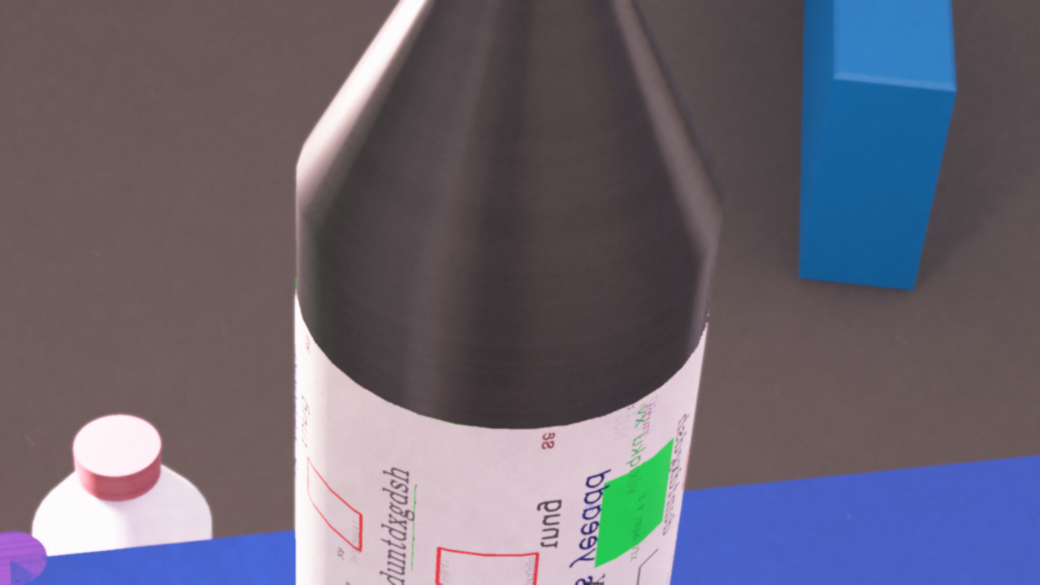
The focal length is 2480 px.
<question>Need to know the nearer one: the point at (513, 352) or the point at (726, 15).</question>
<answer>Pretty sure it's the point at (513, 352).</answer>
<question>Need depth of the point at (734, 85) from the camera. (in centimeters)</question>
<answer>Close to 237.4 centimetres.</answer>
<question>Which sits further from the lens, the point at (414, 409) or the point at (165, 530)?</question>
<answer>The farther one is the point at (165, 530).</answer>
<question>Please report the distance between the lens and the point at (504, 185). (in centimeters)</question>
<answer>Estimated at 36.7 centimetres.</answer>
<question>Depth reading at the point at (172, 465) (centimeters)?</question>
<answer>195.1 centimetres, roughly.</answer>
